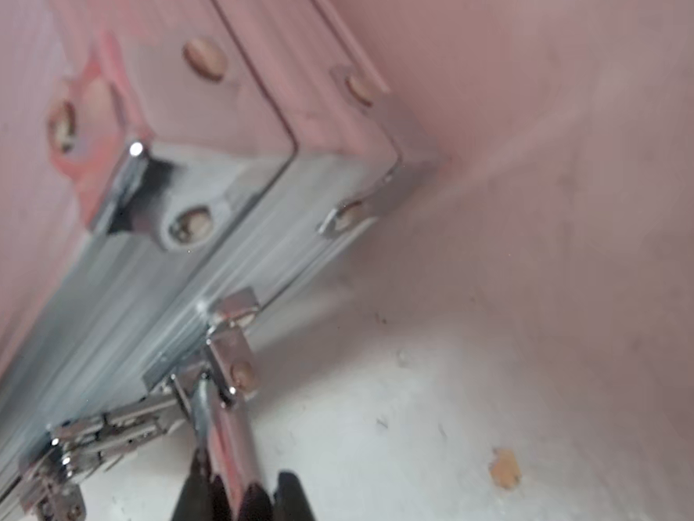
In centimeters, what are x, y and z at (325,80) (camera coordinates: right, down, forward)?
(-0.4, -2.8, 8.6)

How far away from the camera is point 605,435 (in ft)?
0.350

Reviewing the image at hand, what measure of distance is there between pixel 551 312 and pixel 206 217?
0.223ft

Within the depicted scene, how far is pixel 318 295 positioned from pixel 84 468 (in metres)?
0.072

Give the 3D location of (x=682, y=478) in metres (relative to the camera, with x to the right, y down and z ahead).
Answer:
(0.052, 0.032, 0.102)

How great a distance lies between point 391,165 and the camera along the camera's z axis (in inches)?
3.67

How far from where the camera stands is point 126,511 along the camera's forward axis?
204 mm

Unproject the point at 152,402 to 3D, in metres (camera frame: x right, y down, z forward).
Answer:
(-0.052, 0.035, 0.135)

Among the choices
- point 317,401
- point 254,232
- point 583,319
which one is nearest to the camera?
point 254,232

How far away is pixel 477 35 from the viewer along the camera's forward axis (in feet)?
0.345

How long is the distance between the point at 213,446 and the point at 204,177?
0.184ft

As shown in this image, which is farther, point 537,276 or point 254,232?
point 537,276

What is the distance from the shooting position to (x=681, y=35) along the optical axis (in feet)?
0.296

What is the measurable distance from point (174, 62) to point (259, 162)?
0.017 m

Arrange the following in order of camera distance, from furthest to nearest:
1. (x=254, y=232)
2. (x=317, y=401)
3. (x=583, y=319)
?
(x=317, y=401) > (x=583, y=319) > (x=254, y=232)

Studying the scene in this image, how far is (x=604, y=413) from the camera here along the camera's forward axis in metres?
0.106

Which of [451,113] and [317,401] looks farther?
[317,401]

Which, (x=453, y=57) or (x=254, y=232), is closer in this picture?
(x=254, y=232)

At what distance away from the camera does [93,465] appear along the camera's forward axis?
0.425 feet

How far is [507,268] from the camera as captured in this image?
4.36 inches

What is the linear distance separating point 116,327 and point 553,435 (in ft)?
0.274

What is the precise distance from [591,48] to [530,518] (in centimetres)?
8.2

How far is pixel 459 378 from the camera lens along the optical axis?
120 mm
